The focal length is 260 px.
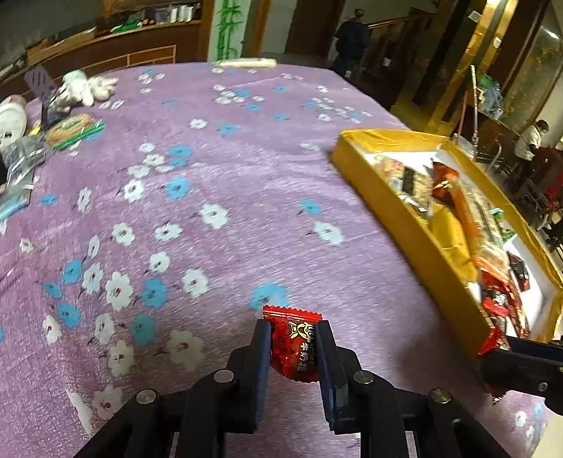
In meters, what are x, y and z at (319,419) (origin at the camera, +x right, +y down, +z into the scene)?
(0.022, 0.111, 0.119)

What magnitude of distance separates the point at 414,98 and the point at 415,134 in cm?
198.2

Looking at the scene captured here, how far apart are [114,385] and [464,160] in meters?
0.490

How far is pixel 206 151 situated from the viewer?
0.871 feet

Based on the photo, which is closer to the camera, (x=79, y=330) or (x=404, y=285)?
(x=79, y=330)

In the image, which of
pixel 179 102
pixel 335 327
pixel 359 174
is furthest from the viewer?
pixel 179 102

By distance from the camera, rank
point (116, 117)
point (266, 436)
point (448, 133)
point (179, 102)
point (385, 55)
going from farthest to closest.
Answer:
point (385, 55) > point (448, 133) > point (179, 102) > point (116, 117) > point (266, 436)

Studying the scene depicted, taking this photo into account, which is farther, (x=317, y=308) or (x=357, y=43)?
(x=357, y=43)

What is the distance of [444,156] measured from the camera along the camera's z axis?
35.7cm

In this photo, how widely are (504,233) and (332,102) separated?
0.369 metres

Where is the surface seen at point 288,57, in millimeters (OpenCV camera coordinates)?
(88, -2972, 3719)

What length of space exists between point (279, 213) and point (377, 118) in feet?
1.128

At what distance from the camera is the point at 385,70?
2652mm

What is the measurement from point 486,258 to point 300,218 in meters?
0.184

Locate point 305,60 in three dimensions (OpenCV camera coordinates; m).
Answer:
(0.376, -2.977, 3.786)

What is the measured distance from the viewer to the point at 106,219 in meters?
0.177

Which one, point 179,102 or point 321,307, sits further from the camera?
point 179,102

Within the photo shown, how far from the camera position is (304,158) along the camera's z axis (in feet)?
0.945

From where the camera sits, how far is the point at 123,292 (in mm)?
148

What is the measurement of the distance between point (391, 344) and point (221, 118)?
1.082 feet

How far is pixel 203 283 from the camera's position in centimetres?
16.7

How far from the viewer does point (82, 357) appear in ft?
0.349

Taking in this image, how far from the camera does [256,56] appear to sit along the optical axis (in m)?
1.047
